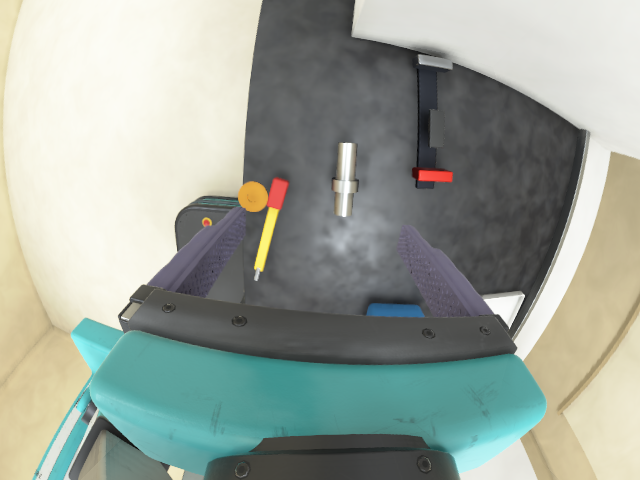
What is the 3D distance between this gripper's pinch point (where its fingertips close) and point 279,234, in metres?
0.261

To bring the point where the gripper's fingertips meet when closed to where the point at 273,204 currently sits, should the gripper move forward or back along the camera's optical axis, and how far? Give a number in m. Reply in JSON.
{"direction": "forward", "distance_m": 0.201}

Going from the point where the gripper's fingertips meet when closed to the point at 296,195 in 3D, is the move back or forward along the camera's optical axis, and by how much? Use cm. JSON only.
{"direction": "forward", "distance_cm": 22.1}

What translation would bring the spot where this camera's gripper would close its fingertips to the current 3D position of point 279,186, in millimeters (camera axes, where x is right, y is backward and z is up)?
(-67, -189, 76)

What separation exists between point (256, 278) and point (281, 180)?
0.662ft

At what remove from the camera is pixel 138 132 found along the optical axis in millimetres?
1145

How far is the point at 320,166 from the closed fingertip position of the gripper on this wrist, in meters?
0.230

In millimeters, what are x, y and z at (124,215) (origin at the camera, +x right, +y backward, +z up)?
(-1300, -1350, 163)

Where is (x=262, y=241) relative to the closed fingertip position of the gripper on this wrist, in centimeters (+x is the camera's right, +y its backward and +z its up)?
(-10.7, -24.6, -1.2)

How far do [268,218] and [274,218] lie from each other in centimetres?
1.1

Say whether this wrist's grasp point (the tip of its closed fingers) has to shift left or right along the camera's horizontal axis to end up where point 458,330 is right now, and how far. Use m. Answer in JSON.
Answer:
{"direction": "right", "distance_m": 0.044}

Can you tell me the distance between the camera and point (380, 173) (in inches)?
16.26

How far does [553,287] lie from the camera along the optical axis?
624 millimetres

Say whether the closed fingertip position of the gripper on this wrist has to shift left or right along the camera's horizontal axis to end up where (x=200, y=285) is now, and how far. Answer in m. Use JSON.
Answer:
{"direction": "left", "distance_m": 0.064}

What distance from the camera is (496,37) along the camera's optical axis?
18.9 cm

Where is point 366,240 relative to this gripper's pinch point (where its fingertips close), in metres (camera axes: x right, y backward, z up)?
(0.082, -0.254, -0.010)

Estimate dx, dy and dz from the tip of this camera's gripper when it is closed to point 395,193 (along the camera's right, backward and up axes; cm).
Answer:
(12.8, -21.9, 7.2)

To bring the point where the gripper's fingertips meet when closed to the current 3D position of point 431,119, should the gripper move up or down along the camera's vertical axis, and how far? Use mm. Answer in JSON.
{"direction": "up", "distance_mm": 174}

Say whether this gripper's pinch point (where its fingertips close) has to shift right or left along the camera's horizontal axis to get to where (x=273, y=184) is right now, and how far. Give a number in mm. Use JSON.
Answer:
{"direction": "left", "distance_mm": 77}

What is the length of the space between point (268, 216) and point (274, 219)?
0.012 m
